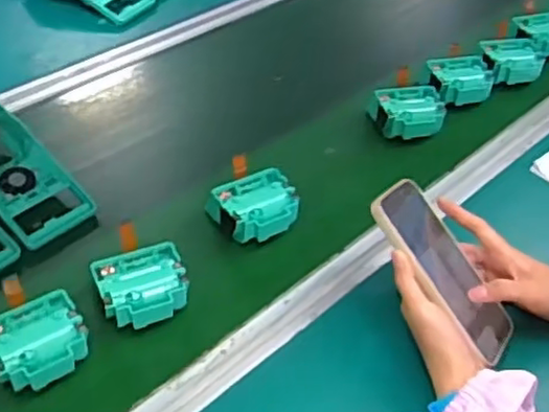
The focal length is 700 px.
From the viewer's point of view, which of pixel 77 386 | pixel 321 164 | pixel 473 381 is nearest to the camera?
pixel 473 381

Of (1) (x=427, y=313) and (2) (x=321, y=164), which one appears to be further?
(2) (x=321, y=164)

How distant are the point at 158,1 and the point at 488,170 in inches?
21.23

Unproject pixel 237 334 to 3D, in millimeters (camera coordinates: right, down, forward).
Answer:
(-32, 112, 611)

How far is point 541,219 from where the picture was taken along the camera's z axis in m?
0.76

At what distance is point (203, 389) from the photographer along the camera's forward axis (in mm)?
568

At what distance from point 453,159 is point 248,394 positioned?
1.311ft

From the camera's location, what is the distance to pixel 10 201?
699 mm

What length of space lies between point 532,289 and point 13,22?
32.53 inches

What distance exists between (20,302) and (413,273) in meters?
0.32

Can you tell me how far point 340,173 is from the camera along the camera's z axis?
30.13 inches

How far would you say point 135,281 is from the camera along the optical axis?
60.4 centimetres

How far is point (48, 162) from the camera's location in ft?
2.42

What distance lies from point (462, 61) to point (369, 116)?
15.1 centimetres

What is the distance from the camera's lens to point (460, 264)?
61.5 centimetres

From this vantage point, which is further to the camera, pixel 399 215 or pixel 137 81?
pixel 137 81

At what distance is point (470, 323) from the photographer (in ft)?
1.92

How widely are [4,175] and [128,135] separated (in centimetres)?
20.0

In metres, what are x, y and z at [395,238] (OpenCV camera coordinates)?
(0.099, 0.027, 0.570)

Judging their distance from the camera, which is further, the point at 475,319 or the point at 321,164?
the point at 321,164

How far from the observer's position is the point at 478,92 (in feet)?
2.86

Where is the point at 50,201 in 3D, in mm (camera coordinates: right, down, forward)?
(-227, -5, 716)

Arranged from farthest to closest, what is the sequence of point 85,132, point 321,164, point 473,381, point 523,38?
point 523,38 → point 85,132 → point 321,164 → point 473,381
